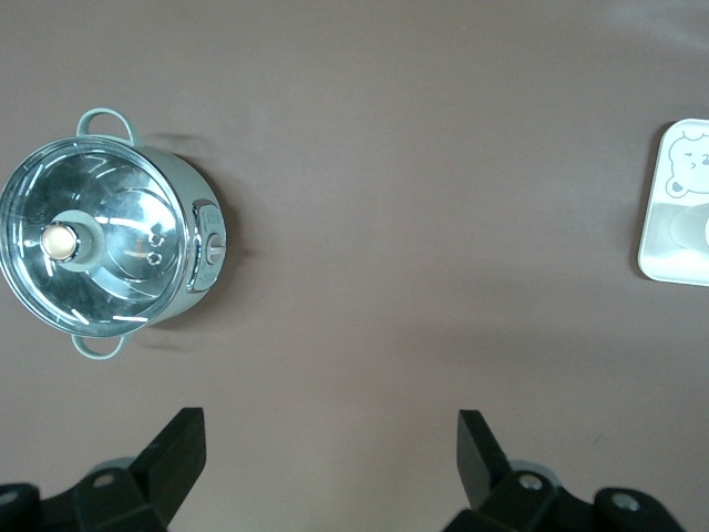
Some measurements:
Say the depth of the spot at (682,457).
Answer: 63.6 centimetres.
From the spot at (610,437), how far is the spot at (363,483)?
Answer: 38.2 centimetres.
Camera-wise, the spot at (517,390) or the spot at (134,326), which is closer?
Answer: The spot at (134,326).
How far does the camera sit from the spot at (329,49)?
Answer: 59.6 centimetres.
